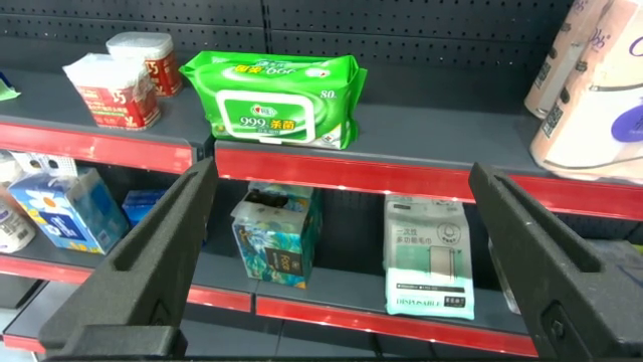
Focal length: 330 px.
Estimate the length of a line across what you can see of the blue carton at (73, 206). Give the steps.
Actual size: about 16.5 cm
Opposite edges: (44, 231), (104, 181)
Size in pixels = sqrt((104 - 44)^2 + (231 - 181)^2) = 78 px
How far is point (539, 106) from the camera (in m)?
0.479
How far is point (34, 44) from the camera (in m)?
0.645
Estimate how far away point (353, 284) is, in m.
0.707
